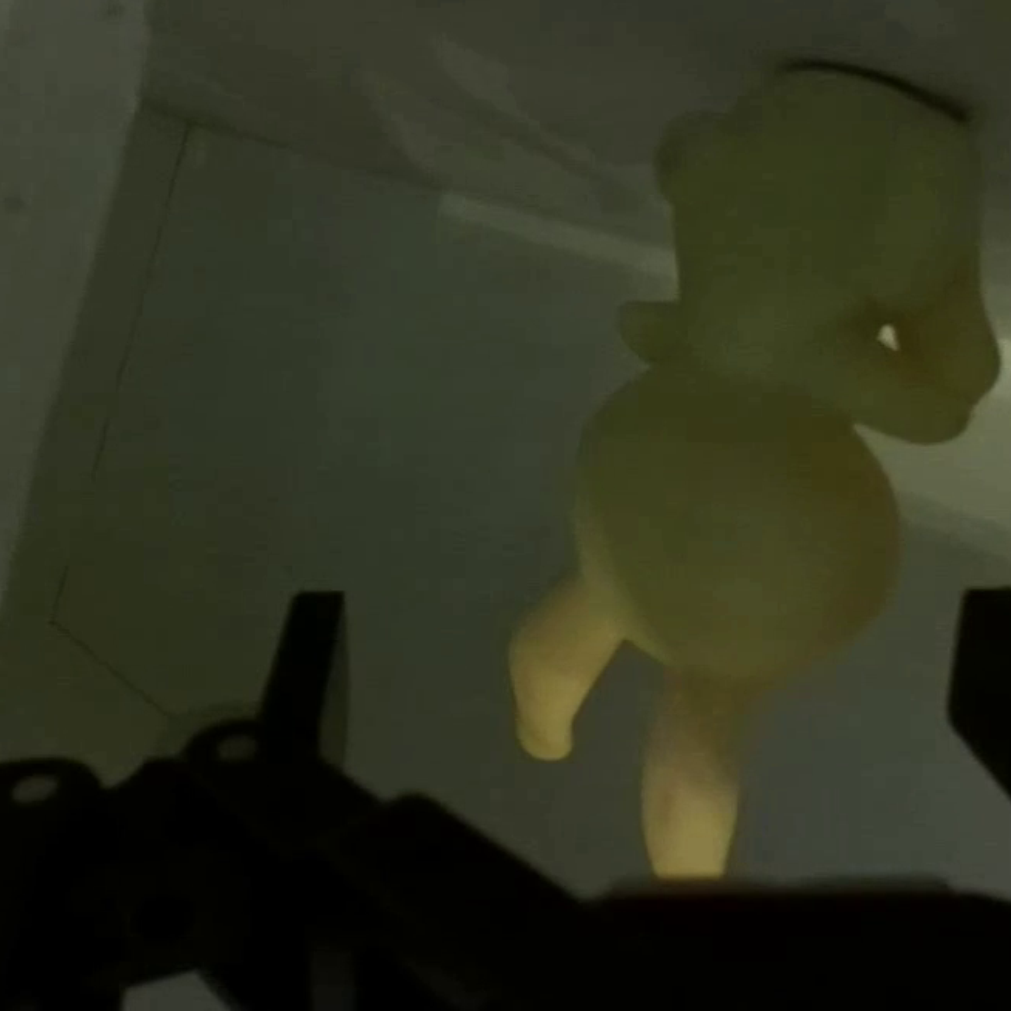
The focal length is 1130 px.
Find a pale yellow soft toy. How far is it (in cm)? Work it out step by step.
Position in the image: (731, 514)
Edges: (590, 422), (895, 513)
Span in the image = √((895 − 590)² + (513 − 422)²) = 318 px
Actual span ≈ 5.0 cm
Distance from the camera = focal length × actual span ÷ span in the image = 1130 × 5.0 ÷ 318 = 17.8 cm
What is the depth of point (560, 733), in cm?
20.9
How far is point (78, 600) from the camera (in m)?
0.694
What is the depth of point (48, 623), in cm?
70.6
